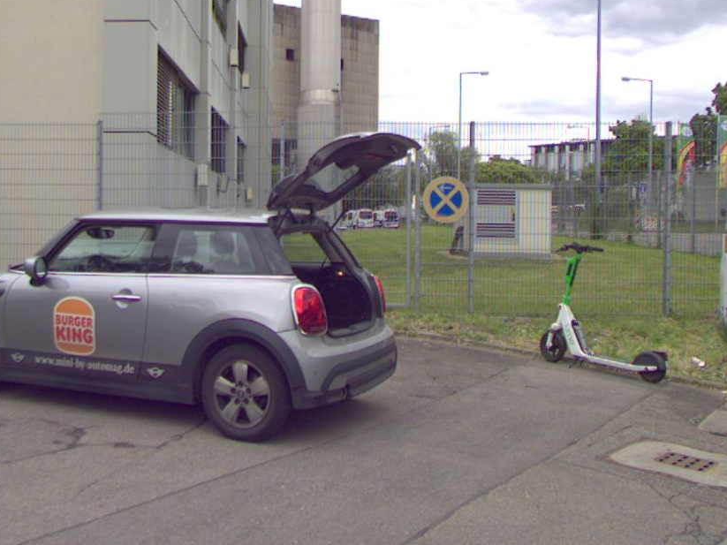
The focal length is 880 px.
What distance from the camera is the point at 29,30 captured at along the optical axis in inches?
513

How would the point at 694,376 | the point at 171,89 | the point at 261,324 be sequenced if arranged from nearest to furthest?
the point at 261,324 → the point at 694,376 → the point at 171,89

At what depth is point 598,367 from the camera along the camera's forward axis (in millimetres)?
8642

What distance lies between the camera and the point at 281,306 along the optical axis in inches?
213

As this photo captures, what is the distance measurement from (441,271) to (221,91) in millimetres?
9469

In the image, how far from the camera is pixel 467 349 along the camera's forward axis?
9.33 m

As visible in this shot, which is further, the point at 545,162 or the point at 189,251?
the point at 545,162

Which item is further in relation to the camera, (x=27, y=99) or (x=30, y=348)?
(x=27, y=99)

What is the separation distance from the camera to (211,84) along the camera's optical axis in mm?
20859

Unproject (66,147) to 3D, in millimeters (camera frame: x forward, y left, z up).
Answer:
(13163, 4645, 1863)

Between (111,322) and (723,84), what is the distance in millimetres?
71424

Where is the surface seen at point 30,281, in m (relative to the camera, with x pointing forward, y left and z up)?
(6.11, 2.42, -0.07)

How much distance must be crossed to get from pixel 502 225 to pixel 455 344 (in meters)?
13.6

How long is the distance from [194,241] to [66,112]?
823cm

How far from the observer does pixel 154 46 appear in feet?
48.0

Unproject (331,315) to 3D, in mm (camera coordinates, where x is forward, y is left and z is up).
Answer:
(6690, 257, -310)

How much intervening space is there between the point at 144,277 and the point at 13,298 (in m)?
1.11

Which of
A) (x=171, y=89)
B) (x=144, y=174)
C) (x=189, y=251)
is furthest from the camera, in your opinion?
(x=171, y=89)

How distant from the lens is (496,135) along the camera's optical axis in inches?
468

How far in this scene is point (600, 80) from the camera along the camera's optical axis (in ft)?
113

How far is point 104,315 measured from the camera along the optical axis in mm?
5836

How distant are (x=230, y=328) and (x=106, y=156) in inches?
327

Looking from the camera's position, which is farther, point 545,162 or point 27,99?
point 27,99
